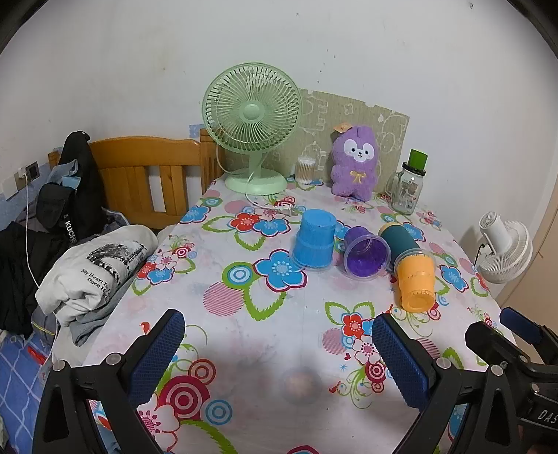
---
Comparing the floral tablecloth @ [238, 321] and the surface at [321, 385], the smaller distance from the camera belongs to the surface at [321, 385].
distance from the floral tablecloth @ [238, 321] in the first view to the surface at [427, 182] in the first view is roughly 77.2cm
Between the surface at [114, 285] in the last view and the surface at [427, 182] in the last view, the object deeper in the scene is the surface at [427, 182] in the last view.
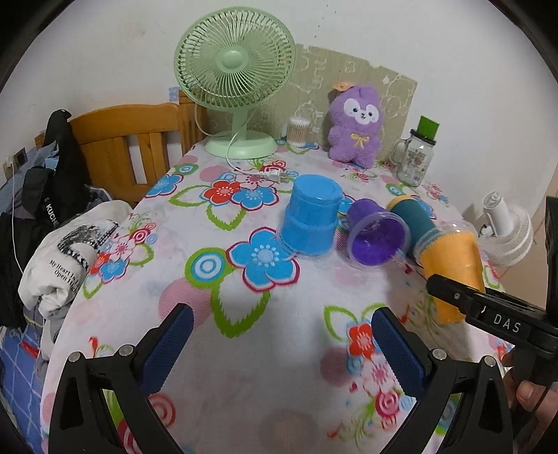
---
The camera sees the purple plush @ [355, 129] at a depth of 43.3cm.
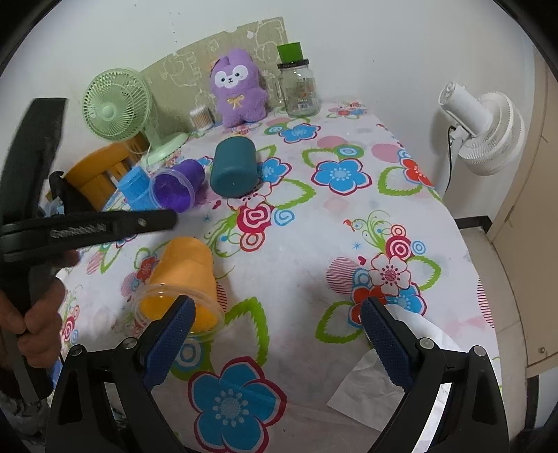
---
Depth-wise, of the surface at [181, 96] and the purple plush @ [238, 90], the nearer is the purple plush @ [238, 90].
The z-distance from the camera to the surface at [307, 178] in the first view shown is 68.3cm.
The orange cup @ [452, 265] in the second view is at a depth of 15.0cm.
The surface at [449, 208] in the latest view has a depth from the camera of 75.9cm.
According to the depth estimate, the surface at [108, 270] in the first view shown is 38.8cm from the camera.
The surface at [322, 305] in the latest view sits 17.3cm from the camera.
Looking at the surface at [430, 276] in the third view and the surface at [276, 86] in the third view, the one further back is the surface at [276, 86] in the third view.
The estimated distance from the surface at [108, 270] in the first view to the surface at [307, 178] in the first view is 59.8cm.
